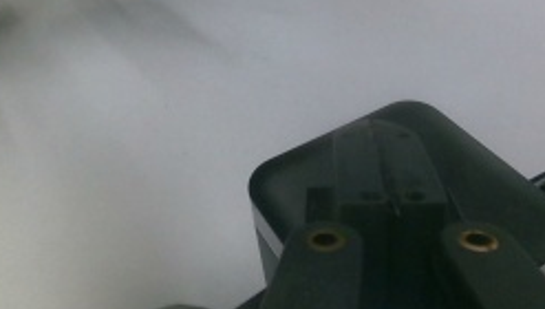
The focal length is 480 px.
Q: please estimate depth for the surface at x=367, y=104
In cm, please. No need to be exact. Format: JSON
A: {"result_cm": 22}
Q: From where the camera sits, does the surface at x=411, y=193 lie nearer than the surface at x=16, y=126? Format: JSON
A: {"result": true}
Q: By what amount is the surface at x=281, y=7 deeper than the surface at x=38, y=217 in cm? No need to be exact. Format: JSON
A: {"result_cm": 10}
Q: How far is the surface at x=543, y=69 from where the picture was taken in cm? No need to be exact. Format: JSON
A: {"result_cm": 23}
